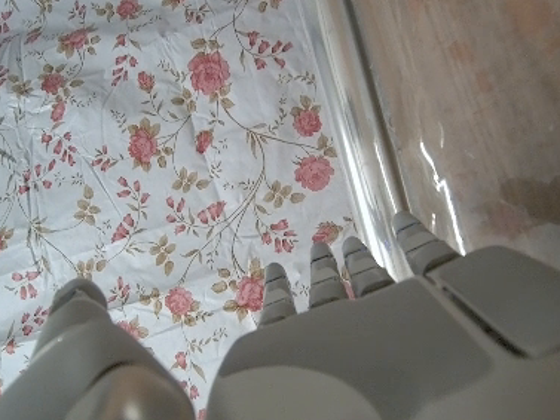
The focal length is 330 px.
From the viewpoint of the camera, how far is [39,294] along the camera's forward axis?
62.2 cm

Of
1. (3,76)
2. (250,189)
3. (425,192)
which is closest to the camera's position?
(425,192)

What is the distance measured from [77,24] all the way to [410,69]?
2.575 ft

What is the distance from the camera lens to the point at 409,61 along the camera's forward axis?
0.682 feet

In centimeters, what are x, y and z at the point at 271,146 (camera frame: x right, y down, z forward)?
(-1.6, -10.4, 59.3)

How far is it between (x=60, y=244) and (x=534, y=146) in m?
0.72

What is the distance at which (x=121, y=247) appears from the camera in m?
0.61

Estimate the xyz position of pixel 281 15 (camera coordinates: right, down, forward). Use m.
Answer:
(0.002, -0.337, 0.633)

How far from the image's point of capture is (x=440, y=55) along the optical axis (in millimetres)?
169

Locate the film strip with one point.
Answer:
[369, 122]

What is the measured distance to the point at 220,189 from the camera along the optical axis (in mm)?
599

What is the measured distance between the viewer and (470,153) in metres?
0.16

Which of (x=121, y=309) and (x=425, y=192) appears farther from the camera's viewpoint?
(x=121, y=309)

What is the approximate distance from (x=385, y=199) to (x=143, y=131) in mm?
512

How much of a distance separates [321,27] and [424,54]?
145 millimetres

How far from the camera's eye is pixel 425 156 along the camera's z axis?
22.1 centimetres

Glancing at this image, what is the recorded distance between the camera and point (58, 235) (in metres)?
0.62

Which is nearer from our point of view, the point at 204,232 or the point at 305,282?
the point at 305,282
